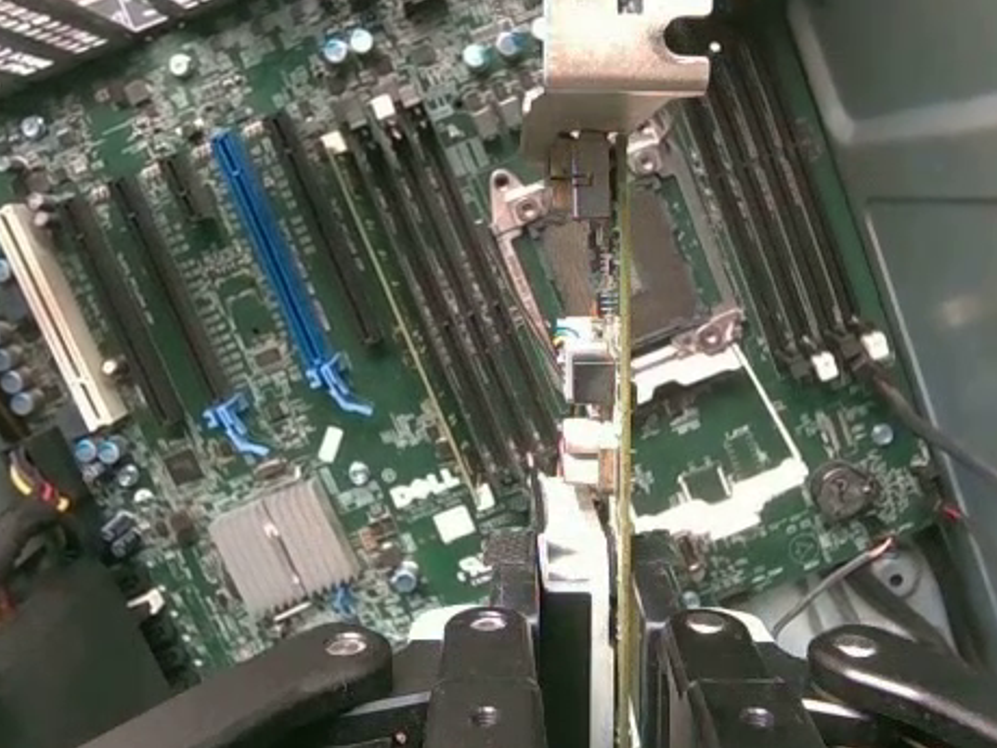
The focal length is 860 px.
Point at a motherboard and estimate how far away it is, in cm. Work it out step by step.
Pixel: (278, 222)
Opposite edges: (78, 464), (818, 127)
Size in pixels = sqrt((818 - 78)^2 + (464 - 127)^2) = 813 px
Actual size: about 30.3 cm
Distance = focal length * actual size / size in pixels = 860 * 30.3 / 813 = 32.1 cm
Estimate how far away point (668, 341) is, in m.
0.323
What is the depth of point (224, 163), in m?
0.304
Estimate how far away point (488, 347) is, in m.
0.319
